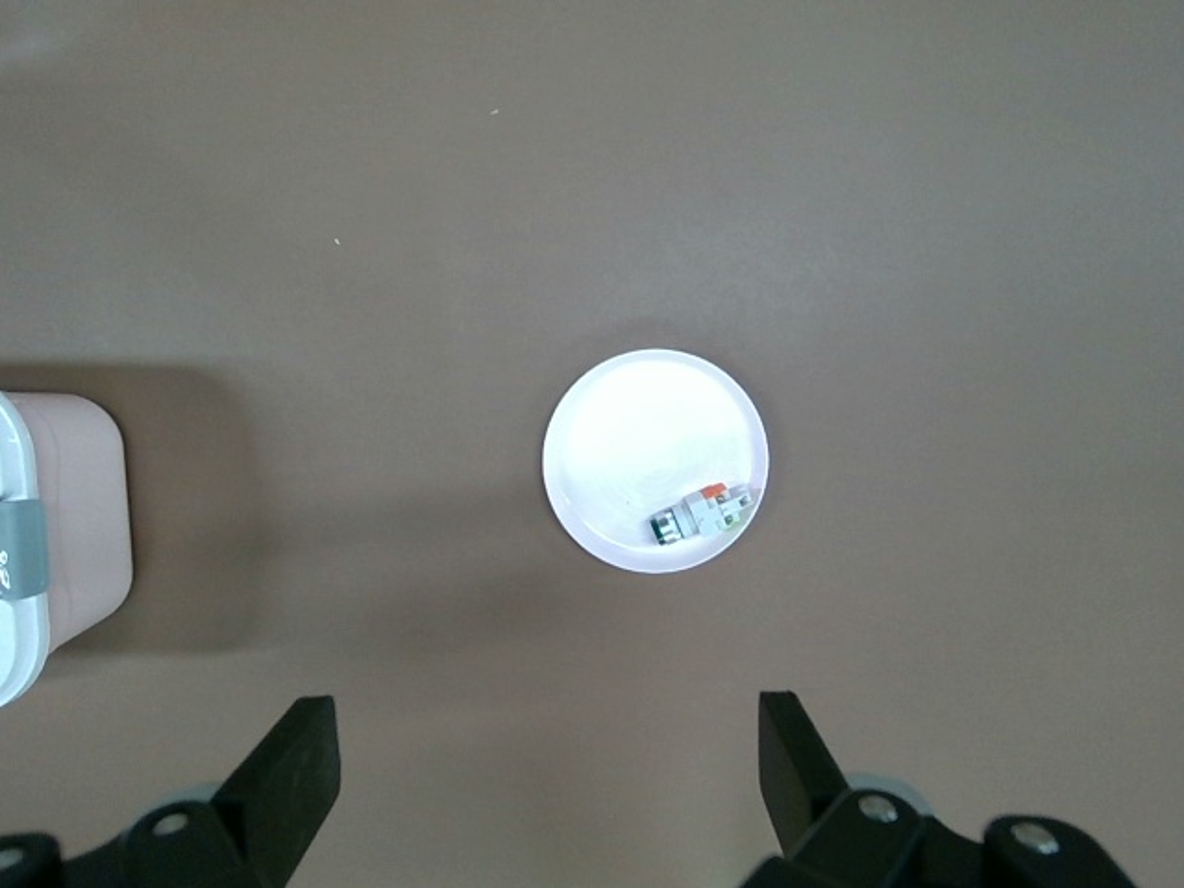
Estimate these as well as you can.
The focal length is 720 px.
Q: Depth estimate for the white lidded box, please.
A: Approximately 478 mm
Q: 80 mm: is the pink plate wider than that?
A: Yes
